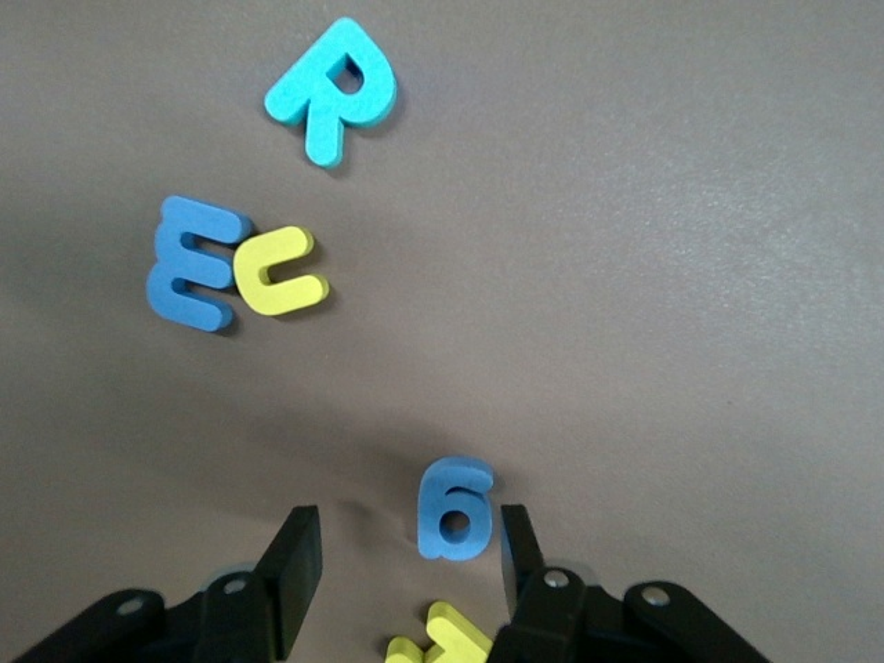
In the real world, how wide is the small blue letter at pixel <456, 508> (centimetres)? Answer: It's about 2.3 cm across.
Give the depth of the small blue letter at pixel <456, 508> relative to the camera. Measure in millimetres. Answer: The small blue letter at pixel <456, 508> sits about 167 mm away.
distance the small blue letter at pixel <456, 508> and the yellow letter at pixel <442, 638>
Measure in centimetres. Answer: They're about 4.8 cm apart.
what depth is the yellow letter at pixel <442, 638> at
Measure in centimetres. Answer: The camera is 17.7 cm from the yellow letter at pixel <442, 638>.
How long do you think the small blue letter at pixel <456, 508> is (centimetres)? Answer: It's 3.4 cm long.
